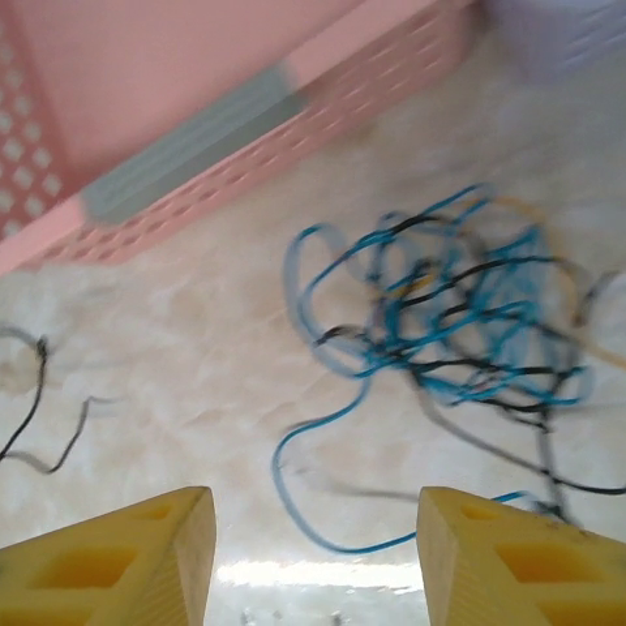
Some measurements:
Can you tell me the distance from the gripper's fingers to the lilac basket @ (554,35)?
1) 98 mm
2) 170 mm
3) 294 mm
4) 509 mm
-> 2)
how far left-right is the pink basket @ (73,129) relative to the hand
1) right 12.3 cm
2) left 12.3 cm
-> 2)
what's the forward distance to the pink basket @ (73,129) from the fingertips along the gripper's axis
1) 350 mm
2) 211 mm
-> 2)
